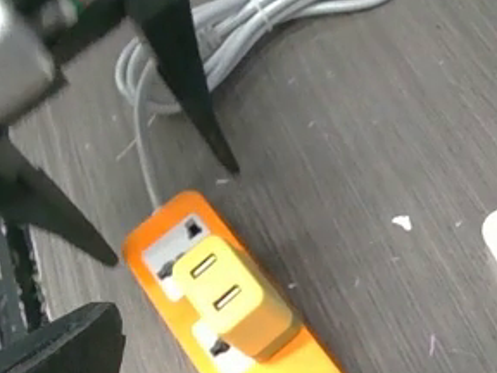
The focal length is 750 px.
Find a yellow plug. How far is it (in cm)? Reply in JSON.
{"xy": [245, 313], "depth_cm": 28.3}
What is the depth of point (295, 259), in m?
0.375
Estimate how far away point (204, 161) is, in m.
0.419
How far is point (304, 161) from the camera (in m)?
0.401
